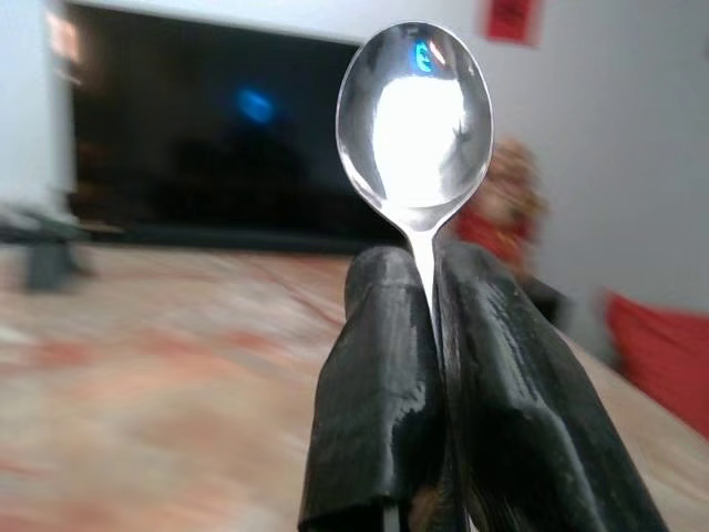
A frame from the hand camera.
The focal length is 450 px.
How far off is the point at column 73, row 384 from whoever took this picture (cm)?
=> Along the camera's viewing axis, the point at column 73, row 384 is 42.1cm out.
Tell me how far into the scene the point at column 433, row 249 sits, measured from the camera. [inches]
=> The estimated depth of the point at column 433, row 249 from the camera is 4.0in.
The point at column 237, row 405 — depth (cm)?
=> Relative to the camera, the point at column 237, row 405 sits at a depth of 41.3cm.
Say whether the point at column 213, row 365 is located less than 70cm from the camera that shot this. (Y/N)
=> Y
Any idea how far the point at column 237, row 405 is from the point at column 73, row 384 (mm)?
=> Going straight from the point at column 237, row 405 to the point at column 73, row 384 covers 158mm.
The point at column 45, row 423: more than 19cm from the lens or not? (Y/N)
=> Y
